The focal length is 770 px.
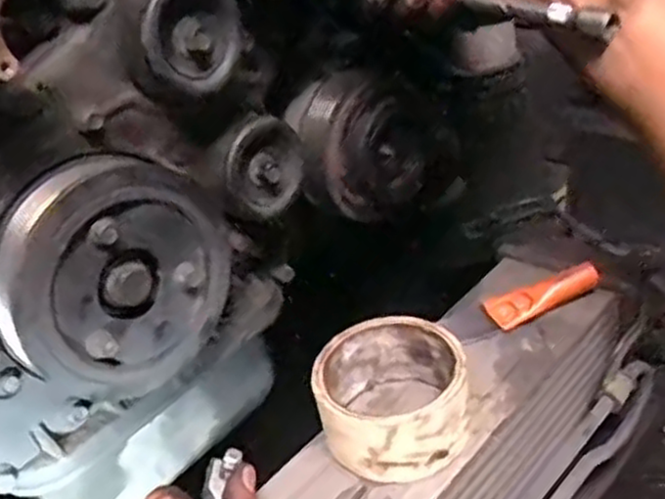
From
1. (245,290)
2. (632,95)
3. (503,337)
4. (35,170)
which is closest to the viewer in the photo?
(632,95)

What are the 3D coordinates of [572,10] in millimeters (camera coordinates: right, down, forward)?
(135, -134, 438)

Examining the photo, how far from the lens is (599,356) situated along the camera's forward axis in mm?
522

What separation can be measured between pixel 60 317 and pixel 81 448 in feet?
0.337

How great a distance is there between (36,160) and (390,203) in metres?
0.281

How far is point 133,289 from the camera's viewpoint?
0.497 metres

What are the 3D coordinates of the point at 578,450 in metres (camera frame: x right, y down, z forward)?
(0.167, 0.136, 0.508)

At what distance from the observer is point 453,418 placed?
1.398 feet

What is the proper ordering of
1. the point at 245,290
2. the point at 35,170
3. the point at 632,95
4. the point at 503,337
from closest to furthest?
the point at 632,95
the point at 35,170
the point at 503,337
the point at 245,290

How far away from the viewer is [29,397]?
1.611 feet

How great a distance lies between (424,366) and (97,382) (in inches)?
8.22

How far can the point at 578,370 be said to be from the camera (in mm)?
509

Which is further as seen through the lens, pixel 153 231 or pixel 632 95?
pixel 153 231

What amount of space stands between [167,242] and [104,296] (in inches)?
2.13

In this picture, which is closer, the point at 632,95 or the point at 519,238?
the point at 632,95

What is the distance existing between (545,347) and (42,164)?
13.33 inches

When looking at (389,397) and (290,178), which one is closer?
(389,397)

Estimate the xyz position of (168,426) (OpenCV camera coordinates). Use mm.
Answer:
(-129, 139, 601)

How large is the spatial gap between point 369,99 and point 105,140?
0.652ft

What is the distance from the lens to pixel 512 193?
2.214 feet

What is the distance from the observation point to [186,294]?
528 millimetres

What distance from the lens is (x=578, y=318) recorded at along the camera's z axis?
525 millimetres

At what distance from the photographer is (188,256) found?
520 millimetres
